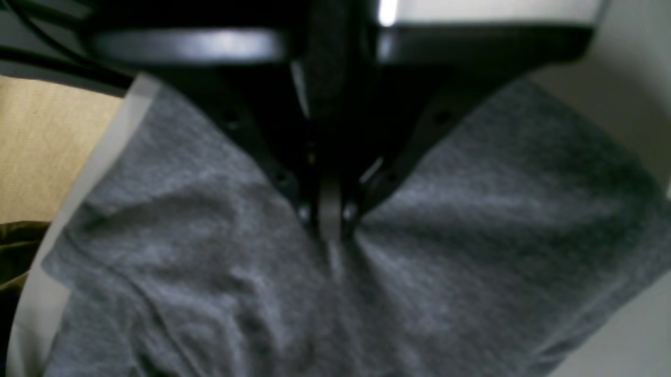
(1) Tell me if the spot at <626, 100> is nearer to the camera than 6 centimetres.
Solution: No.
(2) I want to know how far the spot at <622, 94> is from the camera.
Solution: 10.3 centimetres.
